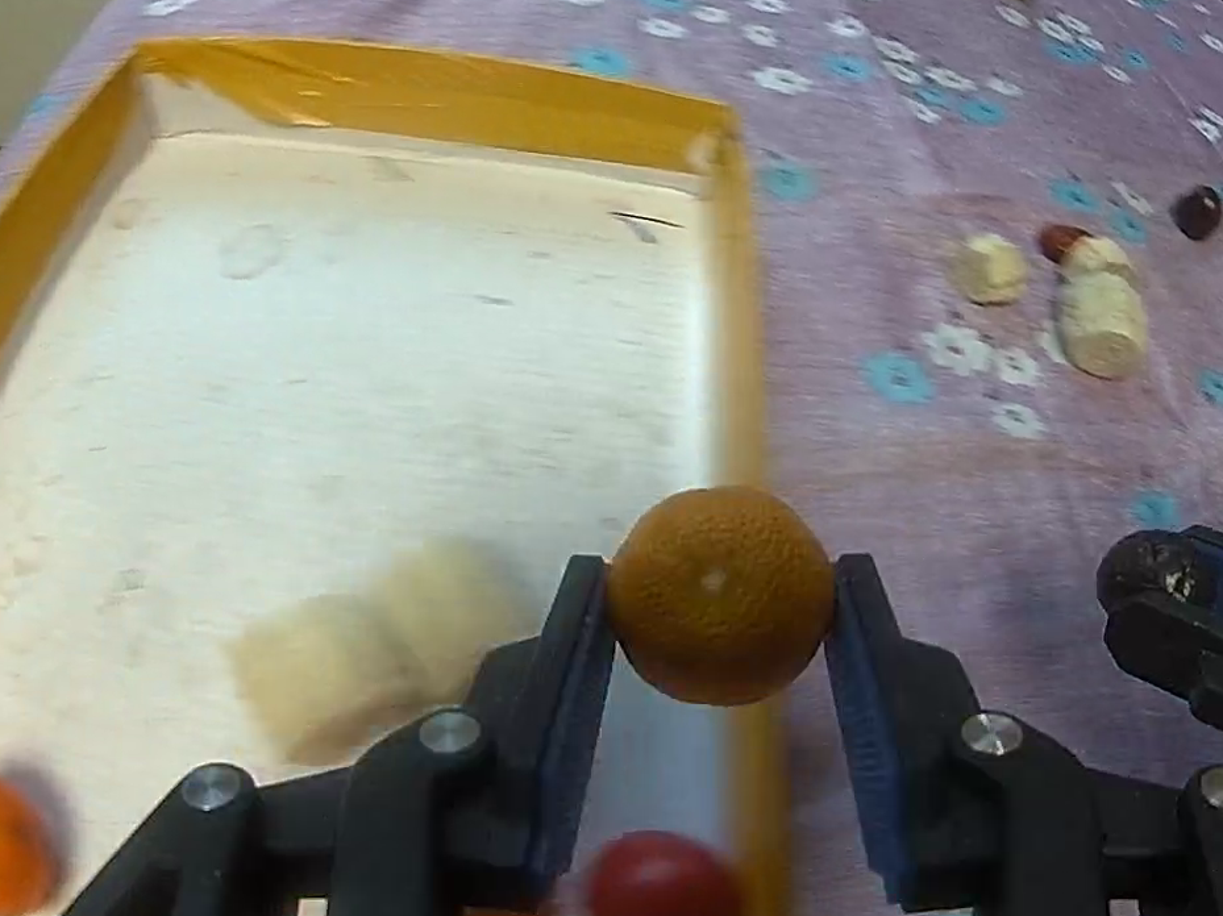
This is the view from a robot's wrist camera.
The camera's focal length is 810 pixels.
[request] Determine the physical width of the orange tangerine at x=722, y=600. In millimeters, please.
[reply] around 32 millimeters
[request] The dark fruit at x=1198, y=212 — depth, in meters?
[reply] around 0.349 meters
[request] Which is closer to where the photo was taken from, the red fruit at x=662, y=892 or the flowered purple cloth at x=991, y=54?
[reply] the red fruit
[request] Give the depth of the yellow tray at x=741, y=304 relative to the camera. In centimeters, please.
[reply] around 22.0 centimeters
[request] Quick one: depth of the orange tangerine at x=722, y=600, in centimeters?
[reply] around 10.3 centimeters
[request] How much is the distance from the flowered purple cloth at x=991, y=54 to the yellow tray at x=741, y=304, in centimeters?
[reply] around 30.4 centimeters
